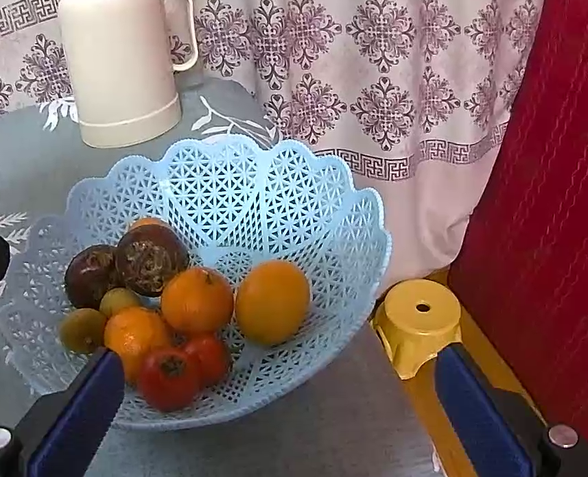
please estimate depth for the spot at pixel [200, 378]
7.0 inches

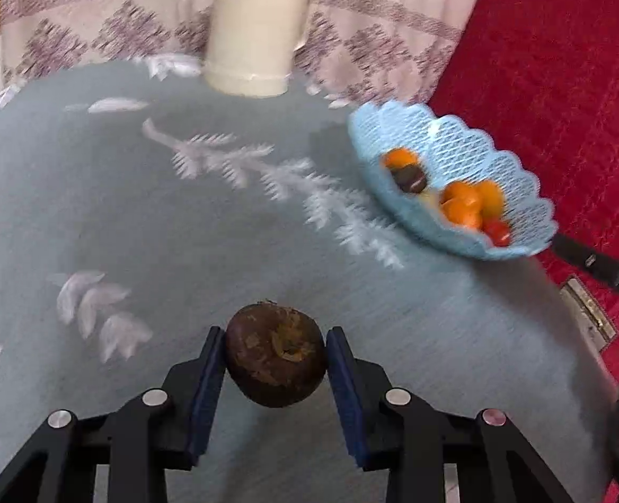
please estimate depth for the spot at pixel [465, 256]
10.0 inches

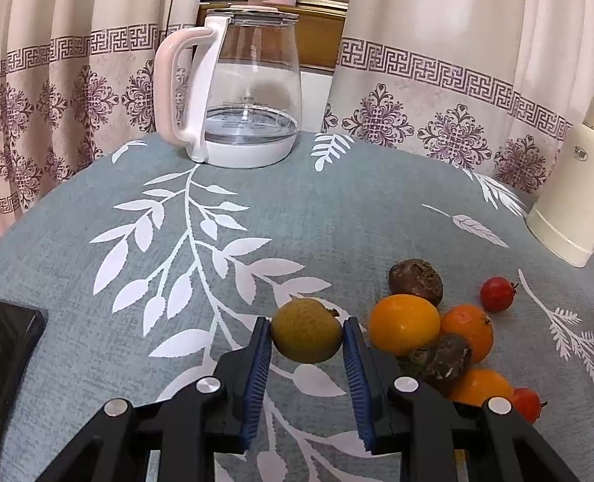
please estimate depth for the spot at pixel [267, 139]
13.7 inches

